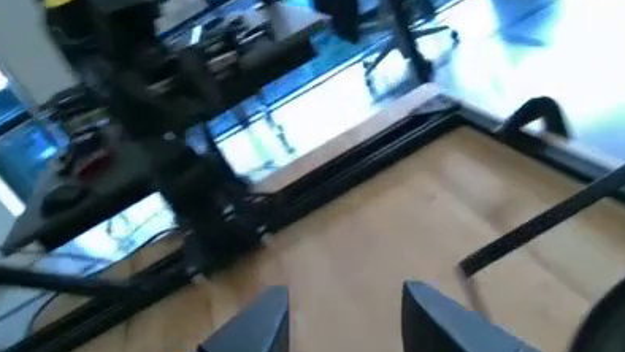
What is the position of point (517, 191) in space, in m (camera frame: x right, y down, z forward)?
(0.220, 0.017, 0.558)

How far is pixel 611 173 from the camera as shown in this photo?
0.497 m

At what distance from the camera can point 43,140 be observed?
3.263 m

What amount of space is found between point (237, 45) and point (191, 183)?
1.625 ft

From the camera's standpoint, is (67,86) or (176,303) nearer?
(176,303)

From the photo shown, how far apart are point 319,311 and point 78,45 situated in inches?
14.04

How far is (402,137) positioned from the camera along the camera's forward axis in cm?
75.2

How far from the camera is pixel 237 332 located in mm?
77

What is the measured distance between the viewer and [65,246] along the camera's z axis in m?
1.007

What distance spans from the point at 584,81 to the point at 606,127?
0.479m

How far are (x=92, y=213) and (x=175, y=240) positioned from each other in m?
0.272

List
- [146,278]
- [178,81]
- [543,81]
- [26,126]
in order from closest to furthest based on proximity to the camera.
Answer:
[178,81] < [146,278] < [543,81] < [26,126]

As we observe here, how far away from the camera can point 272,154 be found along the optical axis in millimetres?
3151

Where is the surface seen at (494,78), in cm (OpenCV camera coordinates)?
(101.1, -53.8, 294.9)

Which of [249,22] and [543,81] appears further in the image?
[543,81]

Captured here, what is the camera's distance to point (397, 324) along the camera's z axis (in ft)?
1.548

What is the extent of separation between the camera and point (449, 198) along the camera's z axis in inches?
23.63

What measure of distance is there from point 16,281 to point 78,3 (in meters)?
0.370

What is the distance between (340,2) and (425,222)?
9.567ft

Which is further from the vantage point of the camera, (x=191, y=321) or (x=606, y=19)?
(x=606, y=19)

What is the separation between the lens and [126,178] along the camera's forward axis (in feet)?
3.272

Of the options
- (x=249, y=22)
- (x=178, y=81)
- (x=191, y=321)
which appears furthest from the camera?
(x=249, y=22)

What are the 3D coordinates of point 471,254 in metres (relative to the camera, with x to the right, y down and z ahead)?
(0.155, 0.077, 0.500)
